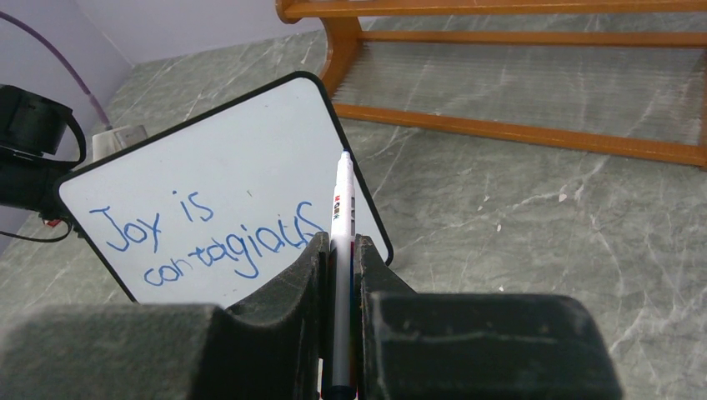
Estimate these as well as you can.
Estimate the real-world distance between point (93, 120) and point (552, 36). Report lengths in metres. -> 0.935
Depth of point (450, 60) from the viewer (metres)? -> 0.548
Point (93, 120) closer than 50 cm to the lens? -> No
